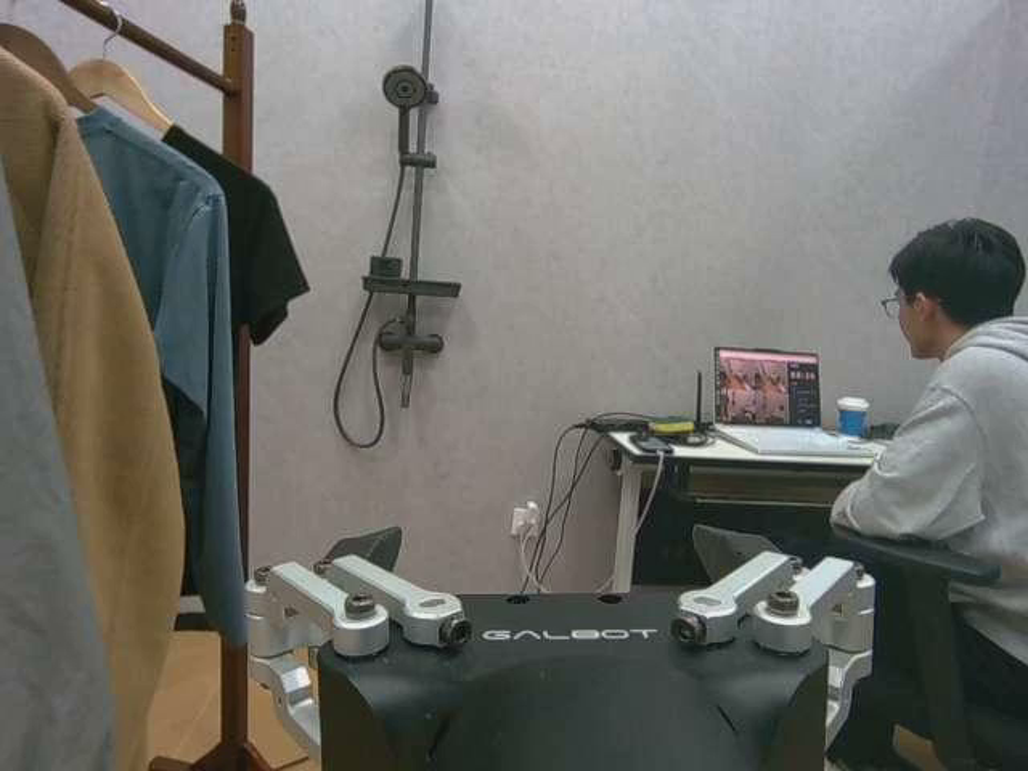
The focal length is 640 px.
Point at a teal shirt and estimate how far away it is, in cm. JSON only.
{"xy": [166, 201], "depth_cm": 79.6}
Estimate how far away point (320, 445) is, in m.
1.96
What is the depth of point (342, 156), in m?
1.87
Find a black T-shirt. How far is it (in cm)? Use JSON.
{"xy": [265, 272], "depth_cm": 91.9}
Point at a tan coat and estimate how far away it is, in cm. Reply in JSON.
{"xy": [98, 349], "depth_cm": 57.5}
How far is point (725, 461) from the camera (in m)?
1.56
